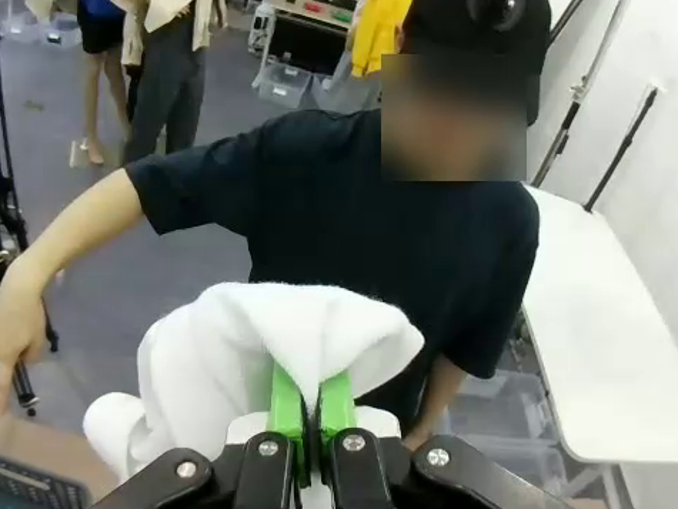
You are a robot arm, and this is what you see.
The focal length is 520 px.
The spot at pixel (177, 86) is at a depth of 7.1 feet.
The real-world distance between the spot at pixel (177, 86) and the spot at pixel (567, 277) is approximately 5.8 feet.
Between the spot at pixel (460, 401) and the spot at pixel (567, 277), the lens is nearest to the spot at pixel (567, 277).
Between the spot at pixel (117, 248) and the spot at pixel (664, 472), the more distant from the lens is the spot at pixel (117, 248).
The camera is separated from the spot at pixel (166, 288) by 7.2 feet.
